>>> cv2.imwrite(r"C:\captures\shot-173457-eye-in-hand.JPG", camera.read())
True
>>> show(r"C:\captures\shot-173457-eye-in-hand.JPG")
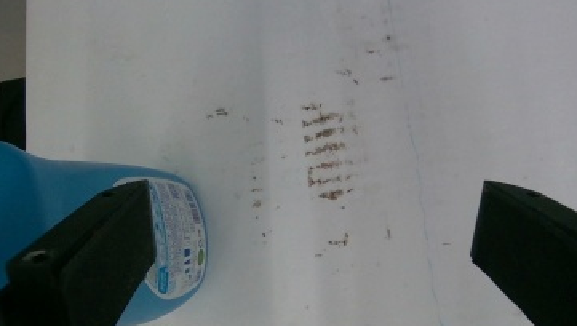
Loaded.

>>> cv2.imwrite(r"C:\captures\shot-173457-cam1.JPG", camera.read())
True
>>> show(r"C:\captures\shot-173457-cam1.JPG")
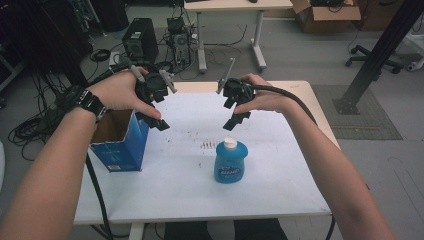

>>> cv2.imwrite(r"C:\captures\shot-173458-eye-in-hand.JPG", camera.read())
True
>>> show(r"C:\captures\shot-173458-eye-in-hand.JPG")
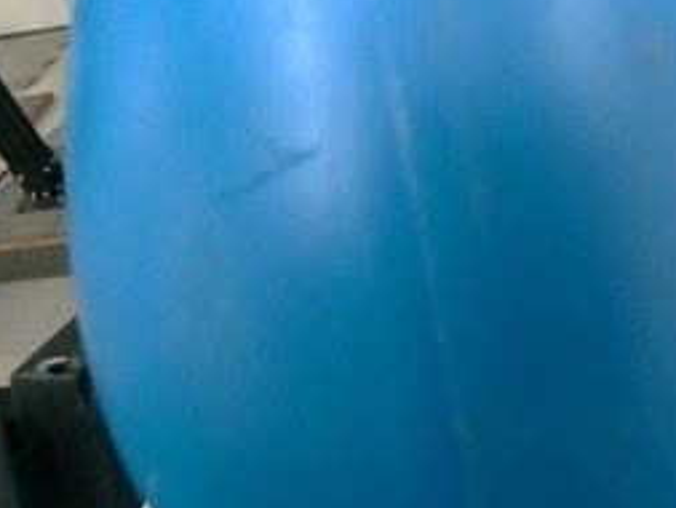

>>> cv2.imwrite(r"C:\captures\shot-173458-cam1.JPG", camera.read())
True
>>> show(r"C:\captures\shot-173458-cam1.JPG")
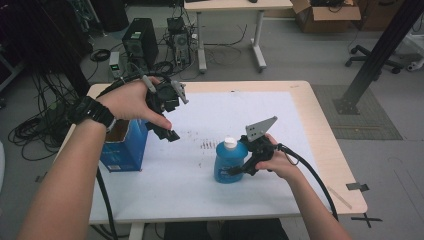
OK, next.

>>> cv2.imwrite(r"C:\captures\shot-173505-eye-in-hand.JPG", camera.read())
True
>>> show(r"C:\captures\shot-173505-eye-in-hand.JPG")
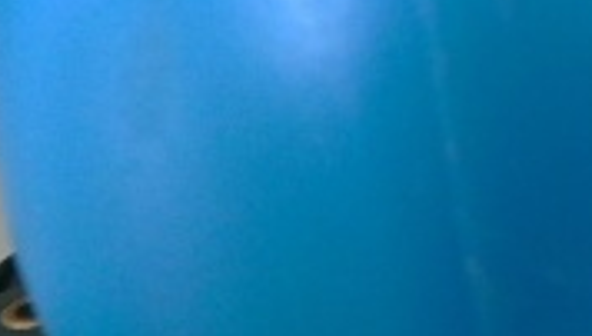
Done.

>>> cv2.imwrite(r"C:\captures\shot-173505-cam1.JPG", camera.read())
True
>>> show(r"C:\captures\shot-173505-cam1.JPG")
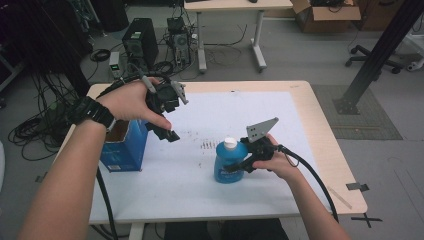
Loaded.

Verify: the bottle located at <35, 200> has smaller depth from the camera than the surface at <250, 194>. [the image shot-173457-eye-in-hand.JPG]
Yes

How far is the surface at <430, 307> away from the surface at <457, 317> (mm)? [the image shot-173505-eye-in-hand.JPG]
2 mm or so.

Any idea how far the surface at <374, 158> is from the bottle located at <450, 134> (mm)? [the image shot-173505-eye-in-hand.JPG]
Just about 5 mm.

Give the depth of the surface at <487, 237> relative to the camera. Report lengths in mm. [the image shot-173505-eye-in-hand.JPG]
I'd say 46 mm.

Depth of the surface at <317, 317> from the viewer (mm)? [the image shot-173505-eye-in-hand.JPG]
The surface at <317, 317> sits about 48 mm away.

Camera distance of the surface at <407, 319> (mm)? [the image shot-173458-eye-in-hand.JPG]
The camera is 44 mm from the surface at <407, 319>.

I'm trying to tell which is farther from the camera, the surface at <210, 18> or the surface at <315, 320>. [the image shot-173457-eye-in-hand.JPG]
The surface at <210, 18> is deeper.

